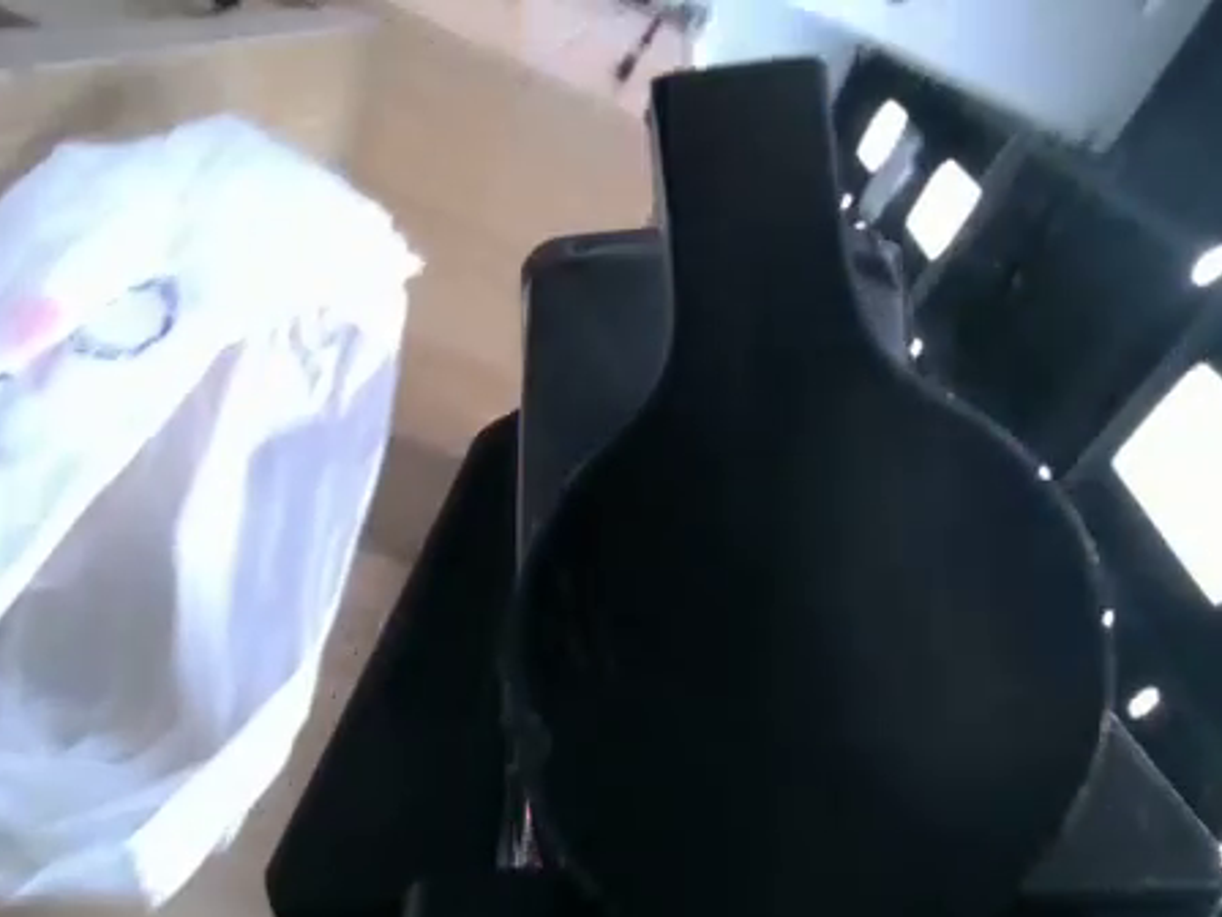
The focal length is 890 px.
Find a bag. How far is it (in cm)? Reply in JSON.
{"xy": [126, 549], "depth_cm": 46.6}
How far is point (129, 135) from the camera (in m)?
0.365
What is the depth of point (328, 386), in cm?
49.6
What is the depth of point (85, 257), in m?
0.312
